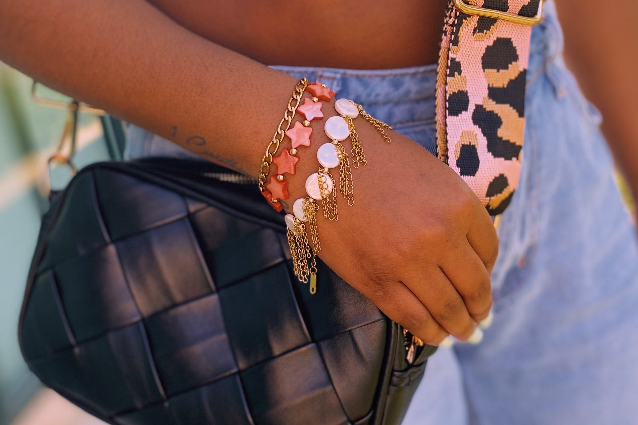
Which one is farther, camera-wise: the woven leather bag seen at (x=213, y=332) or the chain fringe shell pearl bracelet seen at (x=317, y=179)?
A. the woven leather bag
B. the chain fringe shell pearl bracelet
A
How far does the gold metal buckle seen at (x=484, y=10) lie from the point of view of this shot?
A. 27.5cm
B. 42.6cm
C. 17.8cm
B
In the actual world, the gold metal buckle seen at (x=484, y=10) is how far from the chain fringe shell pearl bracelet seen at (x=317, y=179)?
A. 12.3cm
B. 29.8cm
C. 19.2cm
A
